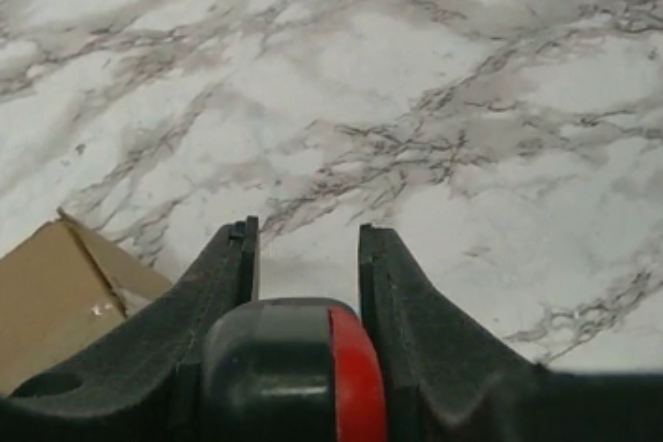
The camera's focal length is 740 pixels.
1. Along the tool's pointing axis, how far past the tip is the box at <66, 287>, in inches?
1.5 in ahead.
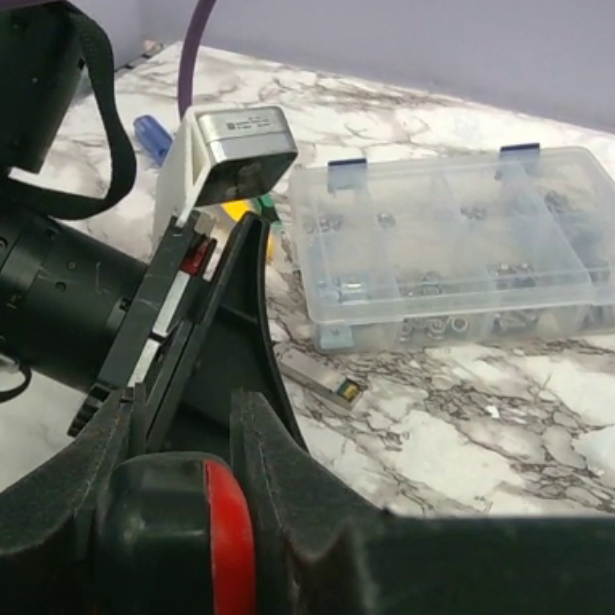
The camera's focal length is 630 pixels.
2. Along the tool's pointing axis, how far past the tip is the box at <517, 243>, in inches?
7.7 in ahead.
